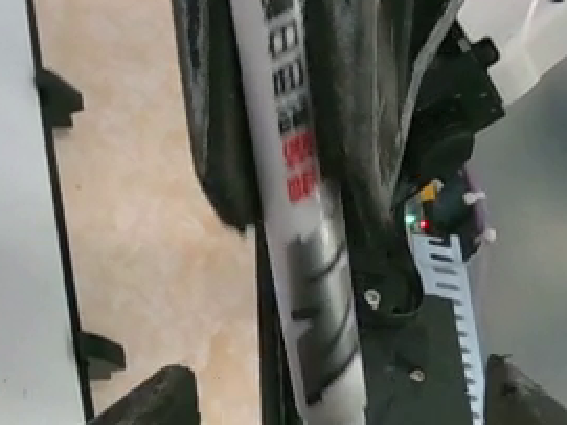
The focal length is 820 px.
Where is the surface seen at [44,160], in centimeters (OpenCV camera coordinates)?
(-11.9, -2.5, 42.2)

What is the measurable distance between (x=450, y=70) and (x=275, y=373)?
0.612 feet

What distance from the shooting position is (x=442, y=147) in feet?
1.38

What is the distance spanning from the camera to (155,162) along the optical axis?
1.611ft

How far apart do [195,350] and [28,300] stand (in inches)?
3.95

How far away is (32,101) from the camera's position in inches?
17.04

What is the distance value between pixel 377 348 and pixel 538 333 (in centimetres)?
13.0

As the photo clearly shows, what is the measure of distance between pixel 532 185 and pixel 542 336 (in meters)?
0.13

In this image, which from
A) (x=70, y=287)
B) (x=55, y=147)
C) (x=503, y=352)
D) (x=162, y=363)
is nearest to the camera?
(x=70, y=287)

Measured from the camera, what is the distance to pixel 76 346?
38.2 centimetres

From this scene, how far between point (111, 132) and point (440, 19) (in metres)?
0.39

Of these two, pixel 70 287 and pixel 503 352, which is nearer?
pixel 70 287

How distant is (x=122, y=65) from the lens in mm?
520

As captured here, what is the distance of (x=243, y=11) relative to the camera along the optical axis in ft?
0.32

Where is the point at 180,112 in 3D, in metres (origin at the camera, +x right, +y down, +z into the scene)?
(-0.063, -0.061, 0.519)

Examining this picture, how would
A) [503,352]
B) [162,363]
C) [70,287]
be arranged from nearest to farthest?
[70,287] < [162,363] < [503,352]

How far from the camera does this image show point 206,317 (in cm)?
45.0

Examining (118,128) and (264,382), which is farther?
(118,128)

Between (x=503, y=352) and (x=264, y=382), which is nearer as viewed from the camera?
(x=264, y=382)

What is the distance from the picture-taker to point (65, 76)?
0.50 m

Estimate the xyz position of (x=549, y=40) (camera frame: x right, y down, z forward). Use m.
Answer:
(0.132, -0.085, 0.406)

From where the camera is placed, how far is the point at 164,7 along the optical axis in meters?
0.56
